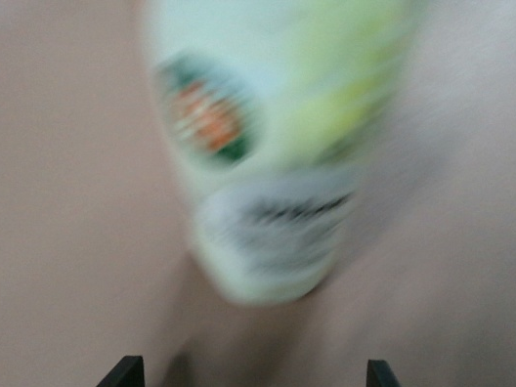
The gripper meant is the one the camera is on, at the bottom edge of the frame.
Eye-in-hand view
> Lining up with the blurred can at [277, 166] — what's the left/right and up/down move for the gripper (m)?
Right 0.010 m; up 0.087 m
